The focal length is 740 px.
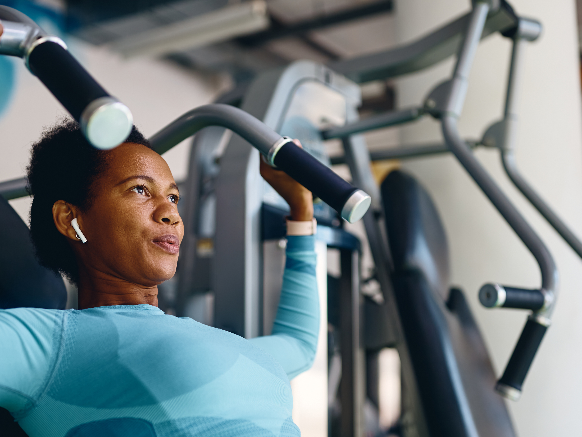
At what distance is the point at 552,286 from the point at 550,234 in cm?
64

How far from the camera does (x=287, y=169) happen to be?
2.98 feet

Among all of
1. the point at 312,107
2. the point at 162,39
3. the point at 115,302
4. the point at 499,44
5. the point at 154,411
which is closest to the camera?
the point at 154,411

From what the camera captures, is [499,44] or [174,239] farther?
[499,44]

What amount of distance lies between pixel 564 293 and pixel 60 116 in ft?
5.13

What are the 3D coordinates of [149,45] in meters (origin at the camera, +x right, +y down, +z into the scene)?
(-0.88, -1.08, 4.58)

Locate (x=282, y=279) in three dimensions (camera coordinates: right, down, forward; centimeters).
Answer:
(-2, 12, 144)

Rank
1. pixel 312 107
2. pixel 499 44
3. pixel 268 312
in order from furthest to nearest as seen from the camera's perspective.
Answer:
pixel 499 44
pixel 312 107
pixel 268 312

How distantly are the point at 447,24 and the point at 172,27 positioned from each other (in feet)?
10.1

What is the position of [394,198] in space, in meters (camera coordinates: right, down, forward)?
(0.27, -0.05, 1.95)

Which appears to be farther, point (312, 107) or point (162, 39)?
point (162, 39)

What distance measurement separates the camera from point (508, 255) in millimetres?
2203

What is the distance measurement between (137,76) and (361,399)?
13.1 feet

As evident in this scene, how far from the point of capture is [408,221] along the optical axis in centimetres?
192

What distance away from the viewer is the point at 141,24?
16.6 feet

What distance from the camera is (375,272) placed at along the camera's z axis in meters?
2.01

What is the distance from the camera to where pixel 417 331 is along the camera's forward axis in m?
1.81

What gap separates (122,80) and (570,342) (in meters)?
3.93

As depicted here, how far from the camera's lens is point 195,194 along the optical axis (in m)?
2.11

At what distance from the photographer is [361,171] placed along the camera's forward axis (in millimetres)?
2087

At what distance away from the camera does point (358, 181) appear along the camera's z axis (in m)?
2.11

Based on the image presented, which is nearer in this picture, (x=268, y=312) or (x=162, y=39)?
(x=268, y=312)

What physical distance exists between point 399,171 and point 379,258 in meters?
0.26
